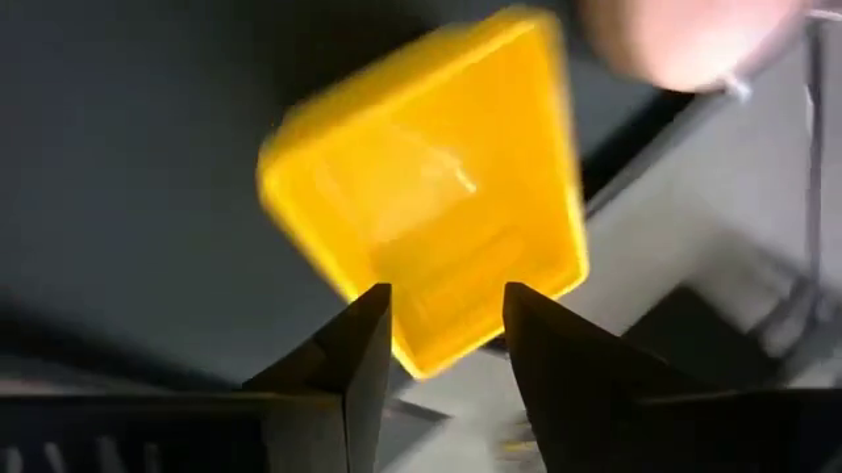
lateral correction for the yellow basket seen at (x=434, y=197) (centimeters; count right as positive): -0.3
